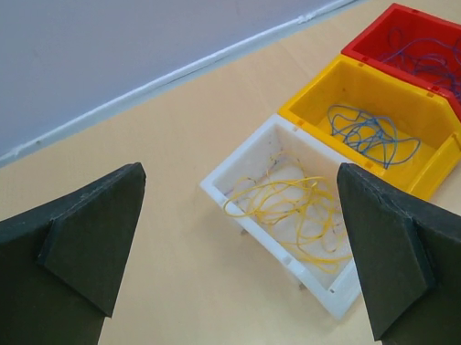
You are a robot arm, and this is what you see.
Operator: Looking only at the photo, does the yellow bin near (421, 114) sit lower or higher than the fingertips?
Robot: Higher
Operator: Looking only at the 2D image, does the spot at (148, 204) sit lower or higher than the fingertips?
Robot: Lower
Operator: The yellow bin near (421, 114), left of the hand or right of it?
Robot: Right
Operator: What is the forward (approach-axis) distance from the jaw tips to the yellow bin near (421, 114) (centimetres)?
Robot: 18.7 centimetres
